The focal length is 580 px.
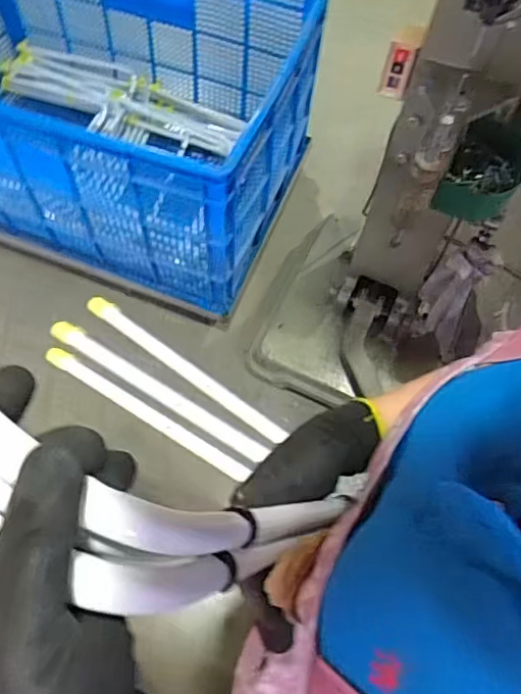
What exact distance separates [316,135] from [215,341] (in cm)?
79.4

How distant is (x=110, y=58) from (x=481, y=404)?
2077 mm

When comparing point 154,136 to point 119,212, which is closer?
point 119,212

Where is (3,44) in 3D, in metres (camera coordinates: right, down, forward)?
(-0.901, -1.061, 1.954)

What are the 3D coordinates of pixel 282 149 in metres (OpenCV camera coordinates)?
(0.059, -0.516, 1.504)

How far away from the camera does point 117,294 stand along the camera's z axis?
167.4 centimetres

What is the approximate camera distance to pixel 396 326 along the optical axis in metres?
1.500

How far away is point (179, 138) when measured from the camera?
1902 millimetres

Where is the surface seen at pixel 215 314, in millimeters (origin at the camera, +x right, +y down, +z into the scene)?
(-129, -93, 1664)

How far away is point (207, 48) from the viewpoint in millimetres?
1822

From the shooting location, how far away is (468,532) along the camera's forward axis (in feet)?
0.810

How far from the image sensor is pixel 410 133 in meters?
0.978

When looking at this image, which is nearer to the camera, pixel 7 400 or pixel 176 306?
pixel 7 400

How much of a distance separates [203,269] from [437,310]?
59.6 centimetres

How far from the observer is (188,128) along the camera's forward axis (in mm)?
1928

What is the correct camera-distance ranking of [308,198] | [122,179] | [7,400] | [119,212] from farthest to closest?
1. [308,198]
2. [119,212]
3. [122,179]
4. [7,400]

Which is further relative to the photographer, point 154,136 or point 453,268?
point 154,136

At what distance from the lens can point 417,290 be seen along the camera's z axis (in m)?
1.436

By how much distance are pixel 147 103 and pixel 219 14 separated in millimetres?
400

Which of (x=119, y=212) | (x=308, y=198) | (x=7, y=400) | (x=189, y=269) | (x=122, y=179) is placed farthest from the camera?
(x=308, y=198)

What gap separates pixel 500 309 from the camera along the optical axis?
5.913 ft

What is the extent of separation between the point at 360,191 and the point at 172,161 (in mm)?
922

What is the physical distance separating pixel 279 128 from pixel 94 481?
1354 millimetres
